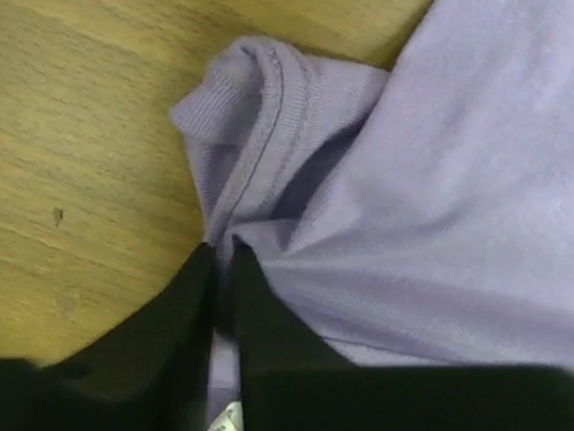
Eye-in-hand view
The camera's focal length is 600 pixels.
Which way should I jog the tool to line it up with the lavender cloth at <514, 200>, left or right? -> right
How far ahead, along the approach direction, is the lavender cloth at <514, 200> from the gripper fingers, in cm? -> 1.3
